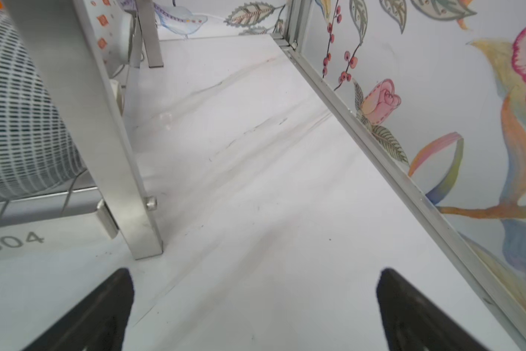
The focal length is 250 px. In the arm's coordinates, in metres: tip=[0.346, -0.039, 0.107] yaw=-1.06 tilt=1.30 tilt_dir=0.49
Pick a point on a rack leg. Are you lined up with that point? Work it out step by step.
Rack leg: pixel (78, 83)
Going straight down, the gripper lands at: (244, 345)
Gap right in the image ≈ -0.069 m
Gap up in the image ≈ 0.046 m
Image right, in the arm's axes = (cos(yaw), sin(yaw)) = (cos(-1.06), sin(-1.06)) = (0.489, -0.872)
Image up, in the arm's axes = (-sin(yaw), cos(yaw)) = (0.872, 0.489)
Move = gap right * image right + gap up * image up = -0.069 * (0.489, -0.872) + 0.046 * (0.872, 0.489) = (0.006, 0.083) m
Goal = tip + move = (0.346, -0.039) + (0.006, 0.083) = (0.352, 0.044) m
Length of the move = sqrt(0.006^2 + 0.083^2) = 0.083 m
Lined up (within 0.02 m)? 0.083 >= 0.02, so no
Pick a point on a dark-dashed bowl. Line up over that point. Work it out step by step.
Dark-dashed bowl: pixel (16, 113)
Going straight down, the gripper lands at: (244, 345)
Gap right in the image ≈ -0.129 m
Gap up in the image ≈ 0.072 m
Image right, in the arm's axes = (cos(yaw), sin(yaw)) = (cos(-1.06), sin(-1.06)) = (0.489, -0.872)
Image up, in the arm's axes = (-sin(yaw), cos(yaw)) = (0.872, 0.489)
Move = gap right * image right + gap up * image up = -0.129 * (0.489, -0.872) + 0.072 * (0.872, 0.489) = (0.000, 0.148) m
Goal = tip + move = (0.346, -0.039) + (0.000, 0.148) = (0.346, 0.109) m
Length of the move = sqrt(0.000^2 + 0.148^2) = 0.148 m
Lined up to begin with (within 0.02 m)? 0.148 >= 0.02, so no
